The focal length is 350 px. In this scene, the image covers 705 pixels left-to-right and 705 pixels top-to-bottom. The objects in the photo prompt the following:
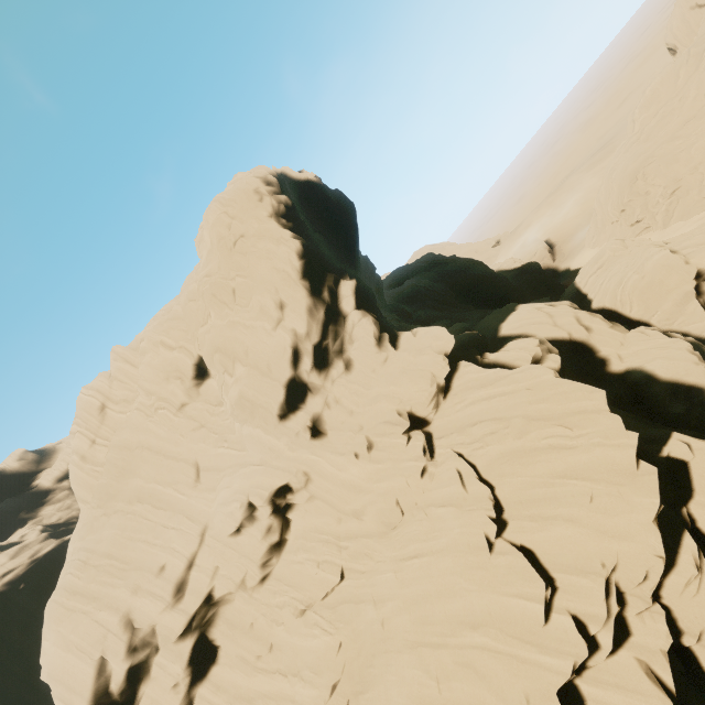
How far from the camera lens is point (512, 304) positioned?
32.0m

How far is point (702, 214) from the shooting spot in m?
46.9

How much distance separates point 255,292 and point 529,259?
240 feet

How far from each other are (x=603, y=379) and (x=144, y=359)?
114ft

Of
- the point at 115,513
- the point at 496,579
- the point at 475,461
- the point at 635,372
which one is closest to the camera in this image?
the point at 496,579

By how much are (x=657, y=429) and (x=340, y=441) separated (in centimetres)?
1568

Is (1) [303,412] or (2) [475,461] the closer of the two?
(2) [475,461]

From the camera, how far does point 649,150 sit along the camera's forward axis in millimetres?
49469

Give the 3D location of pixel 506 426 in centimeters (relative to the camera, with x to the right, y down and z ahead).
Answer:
(758, 367, 1739)

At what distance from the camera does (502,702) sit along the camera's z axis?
1257 cm

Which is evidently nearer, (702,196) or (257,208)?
(257,208)

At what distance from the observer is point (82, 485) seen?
105 ft

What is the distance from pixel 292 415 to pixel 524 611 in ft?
48.7

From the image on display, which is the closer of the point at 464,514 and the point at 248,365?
the point at 464,514

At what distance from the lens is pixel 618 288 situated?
110 ft

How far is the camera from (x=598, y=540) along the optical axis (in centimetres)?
1351

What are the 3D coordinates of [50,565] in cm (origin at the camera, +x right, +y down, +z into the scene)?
(-4721, 3328, 5503)

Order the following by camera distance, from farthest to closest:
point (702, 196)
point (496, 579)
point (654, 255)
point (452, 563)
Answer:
point (702, 196), point (654, 255), point (452, 563), point (496, 579)

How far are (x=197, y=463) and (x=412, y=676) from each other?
19350mm

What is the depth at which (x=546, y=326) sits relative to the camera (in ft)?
88.7

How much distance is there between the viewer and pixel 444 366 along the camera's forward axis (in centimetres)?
2108

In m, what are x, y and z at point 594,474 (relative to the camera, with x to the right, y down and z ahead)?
(9.82, 4.94, 14.32)

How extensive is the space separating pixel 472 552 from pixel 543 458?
5.17 m
